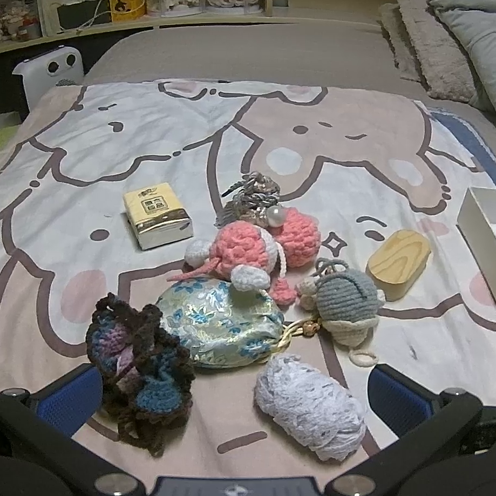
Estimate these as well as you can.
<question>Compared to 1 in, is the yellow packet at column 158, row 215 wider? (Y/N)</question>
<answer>Y</answer>
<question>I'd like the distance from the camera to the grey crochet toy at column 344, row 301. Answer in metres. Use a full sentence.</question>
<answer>The grey crochet toy at column 344, row 301 is at a depth of 0.295 m.</answer>
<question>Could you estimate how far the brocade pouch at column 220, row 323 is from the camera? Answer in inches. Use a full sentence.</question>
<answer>Looking through the camera, the brocade pouch at column 220, row 323 is about 11.6 in away.</answer>
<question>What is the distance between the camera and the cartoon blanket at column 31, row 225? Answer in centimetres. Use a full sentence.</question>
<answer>The cartoon blanket at column 31, row 225 has a depth from the camera of 40.0 cm.</answer>
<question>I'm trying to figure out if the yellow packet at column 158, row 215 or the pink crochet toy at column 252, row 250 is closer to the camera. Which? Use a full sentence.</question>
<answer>In this photo, of the yellow packet at column 158, row 215 and the pink crochet toy at column 252, row 250, the one closer to the camera is the pink crochet toy.</answer>
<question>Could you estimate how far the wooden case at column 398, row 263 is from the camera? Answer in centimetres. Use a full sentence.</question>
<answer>The wooden case at column 398, row 263 sits 35.7 cm from the camera.</answer>
